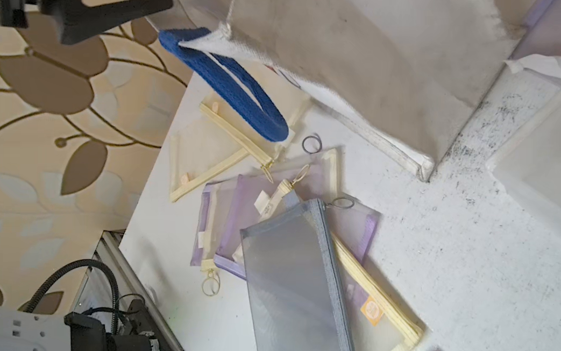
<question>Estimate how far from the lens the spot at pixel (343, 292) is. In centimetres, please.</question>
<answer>Somewhere near 35.8 centimetres.</answer>
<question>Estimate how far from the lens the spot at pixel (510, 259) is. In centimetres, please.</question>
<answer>Somewhere near 26.6 centimetres.</answer>
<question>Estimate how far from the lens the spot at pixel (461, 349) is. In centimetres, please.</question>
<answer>Somewhere near 27.5 centimetres.</answer>
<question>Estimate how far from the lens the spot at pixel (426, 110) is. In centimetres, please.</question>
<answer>Somewhere near 28.8 centimetres.</answer>
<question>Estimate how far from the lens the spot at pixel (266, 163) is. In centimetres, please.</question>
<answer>Somewhere near 48.2 centimetres.</answer>
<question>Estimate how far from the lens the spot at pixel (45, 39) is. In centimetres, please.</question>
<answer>Somewhere near 65.9 centimetres.</answer>
